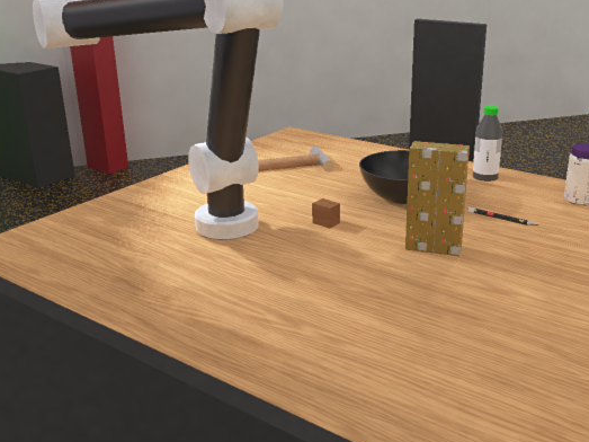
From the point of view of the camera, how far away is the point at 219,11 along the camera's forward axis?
1.003 m

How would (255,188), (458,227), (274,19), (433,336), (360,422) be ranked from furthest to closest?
(255,188)
(458,227)
(274,19)
(433,336)
(360,422)

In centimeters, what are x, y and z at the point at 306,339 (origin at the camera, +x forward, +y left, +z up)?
(93.0, -1.7, -15.9)

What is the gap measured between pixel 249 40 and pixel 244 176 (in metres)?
0.257

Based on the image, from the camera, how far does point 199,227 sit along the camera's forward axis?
1238mm

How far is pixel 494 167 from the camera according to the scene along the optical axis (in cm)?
146.0

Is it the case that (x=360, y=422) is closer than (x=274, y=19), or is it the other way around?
(x=360, y=422)

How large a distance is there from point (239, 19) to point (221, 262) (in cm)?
39.0

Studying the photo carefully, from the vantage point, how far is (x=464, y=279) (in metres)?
1.073

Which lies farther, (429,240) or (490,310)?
(429,240)

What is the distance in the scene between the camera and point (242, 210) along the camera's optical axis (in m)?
1.250

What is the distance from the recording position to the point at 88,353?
0.686 metres

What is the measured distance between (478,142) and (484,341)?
644mm

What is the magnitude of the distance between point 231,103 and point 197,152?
127mm

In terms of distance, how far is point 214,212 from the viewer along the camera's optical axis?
4.052 ft

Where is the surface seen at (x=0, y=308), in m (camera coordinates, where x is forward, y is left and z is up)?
(0.770, 0.319, -0.095)

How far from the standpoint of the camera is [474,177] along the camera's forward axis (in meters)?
1.485

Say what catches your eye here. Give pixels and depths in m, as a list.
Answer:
- block (326, 213): 1.257 m
- jar (585, 174): 1.301 m
- bottle (488, 146): 1.439 m
- box (436, 197): 1.118 m
